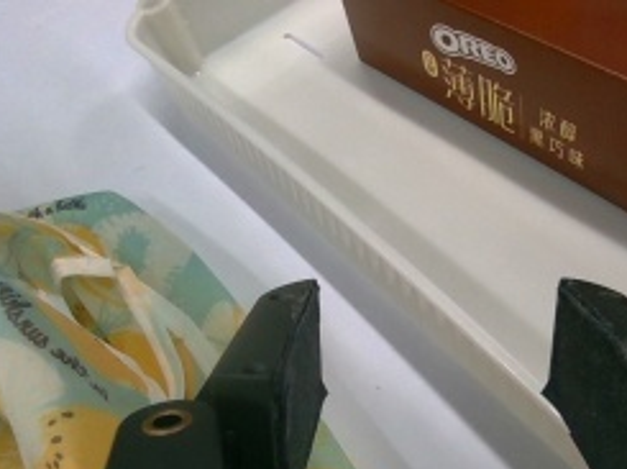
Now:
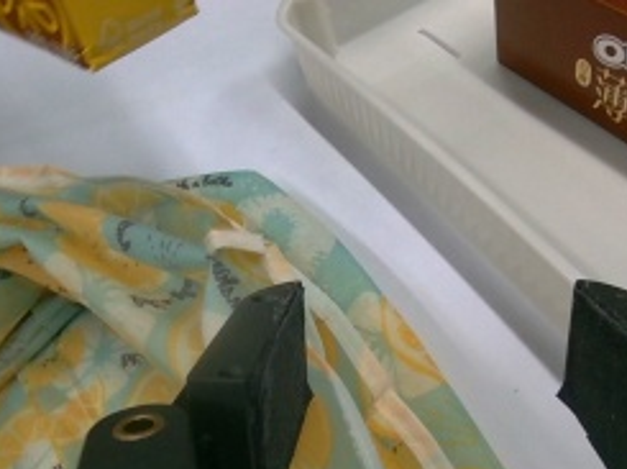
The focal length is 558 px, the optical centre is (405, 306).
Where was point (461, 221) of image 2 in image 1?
[320, 222]
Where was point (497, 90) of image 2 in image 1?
[360, 89]
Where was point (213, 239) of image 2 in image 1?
[59, 268]
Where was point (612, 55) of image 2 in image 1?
[449, 44]
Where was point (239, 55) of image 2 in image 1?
[104, 73]
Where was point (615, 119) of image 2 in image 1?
[467, 106]
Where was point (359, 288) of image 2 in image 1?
[213, 299]
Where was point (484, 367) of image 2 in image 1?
[349, 366]
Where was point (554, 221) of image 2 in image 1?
[414, 213]
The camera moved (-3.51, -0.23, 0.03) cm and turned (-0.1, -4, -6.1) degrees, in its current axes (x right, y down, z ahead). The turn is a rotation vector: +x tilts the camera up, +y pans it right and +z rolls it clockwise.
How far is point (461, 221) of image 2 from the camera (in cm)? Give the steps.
In image 1: (320, 222)
Lens distortion: small
Without the rotation = (320, 222) rotated by (0.1, 4, 6.1) degrees = (369, 215)
Shift in x = 369 - 461 = -92 px
Pixels from centre = 369 - 405 = -36 px
Depth = (focal length * move right - pixels from centre * move ahead) / shift = (558 * (-3.51) - (-36) * 0.03) / (-92) = (-1958.58 - (-1.08)) / (-92) = -1957.5 / (-92) = 21.3 cm
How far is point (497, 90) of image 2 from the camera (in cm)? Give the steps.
In image 1: (360, 89)
Lens distortion: small
Without the rotation = (360, 89) rotated by (0.1, 4, 6.1) degrees = (422, 87)
Shift in x = 422 - 497 = -75 px
Pixels from centre = 422 - 405 = 17 px
Depth = (focal length * move right - pixels from centre * move ahead) / shift = (558 * (-3.51) - 17 * 0.03) / (-75) = (-1958.58 - 0.51) / (-75) = -1959.09 / (-75) = 26.1 cm
